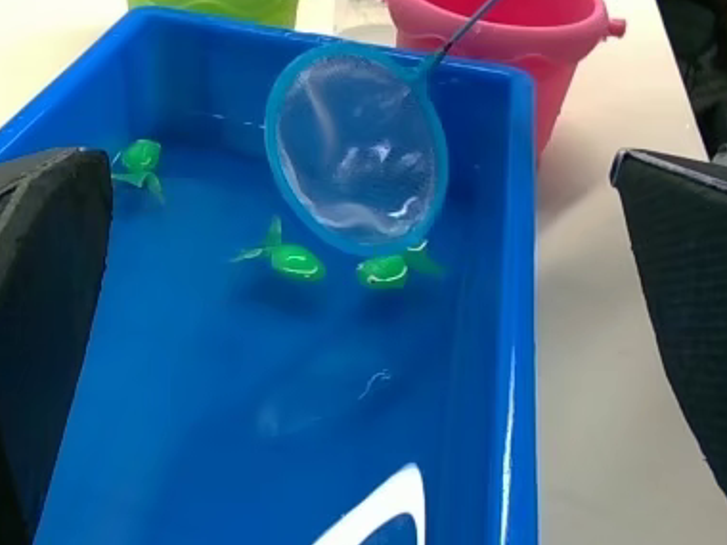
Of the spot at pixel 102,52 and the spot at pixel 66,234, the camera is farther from the spot at pixel 102,52.
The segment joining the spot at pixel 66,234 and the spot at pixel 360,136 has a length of 212 mm.
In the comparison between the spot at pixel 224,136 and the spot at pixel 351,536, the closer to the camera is the spot at pixel 351,536.
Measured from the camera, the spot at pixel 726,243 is 76 mm away.
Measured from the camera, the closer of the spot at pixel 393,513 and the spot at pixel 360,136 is the spot at pixel 393,513.
